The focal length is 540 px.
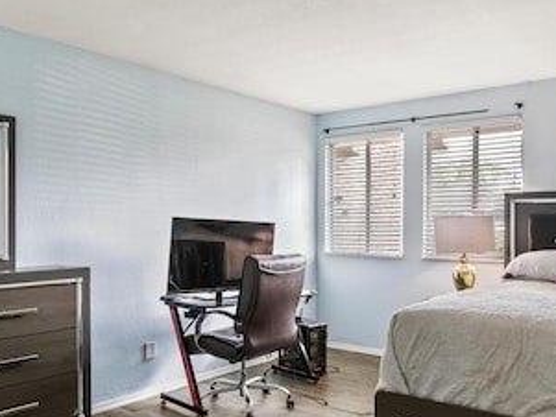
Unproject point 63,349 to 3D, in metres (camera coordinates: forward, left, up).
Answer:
(3.12, 1.20, -0.80)

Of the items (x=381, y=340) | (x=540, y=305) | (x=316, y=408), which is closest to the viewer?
(x=540, y=305)

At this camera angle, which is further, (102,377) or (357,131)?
(357,131)

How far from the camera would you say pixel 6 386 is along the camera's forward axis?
288 centimetres

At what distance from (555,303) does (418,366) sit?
2.45 feet

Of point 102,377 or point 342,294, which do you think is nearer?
point 102,377

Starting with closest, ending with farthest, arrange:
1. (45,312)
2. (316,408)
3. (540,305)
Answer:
(540,305) < (45,312) < (316,408)

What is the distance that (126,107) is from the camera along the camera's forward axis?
4010 millimetres

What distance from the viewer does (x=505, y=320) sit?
2.21m

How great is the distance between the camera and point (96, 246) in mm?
3792

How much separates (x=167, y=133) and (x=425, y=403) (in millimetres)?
2817

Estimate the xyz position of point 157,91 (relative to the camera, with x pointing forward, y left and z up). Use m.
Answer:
(4.22, 0.90, 0.89)

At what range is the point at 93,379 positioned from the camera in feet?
12.2

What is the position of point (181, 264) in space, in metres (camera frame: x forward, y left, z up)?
(3.77, 0.65, -0.39)

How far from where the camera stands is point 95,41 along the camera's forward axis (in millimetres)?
3609

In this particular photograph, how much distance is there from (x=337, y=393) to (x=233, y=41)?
2.56 meters

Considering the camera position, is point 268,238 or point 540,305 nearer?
point 540,305

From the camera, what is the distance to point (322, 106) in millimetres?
5279

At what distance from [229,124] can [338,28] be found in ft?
5.73

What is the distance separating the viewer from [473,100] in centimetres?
457

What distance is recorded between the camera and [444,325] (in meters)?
2.37

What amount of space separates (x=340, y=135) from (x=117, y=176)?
7.99 ft

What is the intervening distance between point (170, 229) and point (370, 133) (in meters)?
2.26
